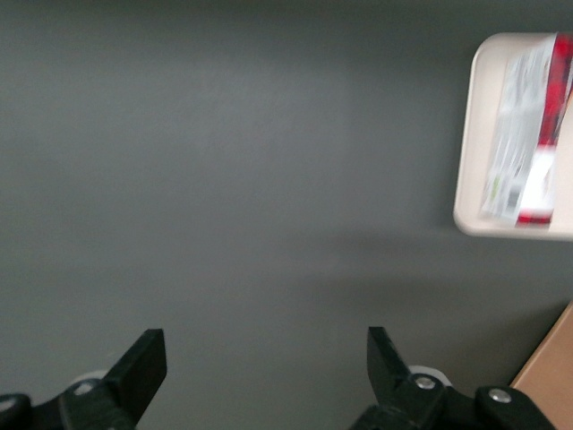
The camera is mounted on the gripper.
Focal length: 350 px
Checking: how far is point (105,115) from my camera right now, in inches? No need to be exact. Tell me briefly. The camera is separated from point (105,115) by 21in.
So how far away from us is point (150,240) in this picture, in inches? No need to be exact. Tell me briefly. Point (150,240) has a depth from the camera of 22in.
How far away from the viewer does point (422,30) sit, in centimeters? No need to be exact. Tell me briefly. In this image, the depth of point (422,30) is roughly 47cm.
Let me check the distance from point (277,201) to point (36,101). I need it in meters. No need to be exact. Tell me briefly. Point (277,201) and point (36,101) are 0.40m apart.
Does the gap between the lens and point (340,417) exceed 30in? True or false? false
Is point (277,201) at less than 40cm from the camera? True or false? false
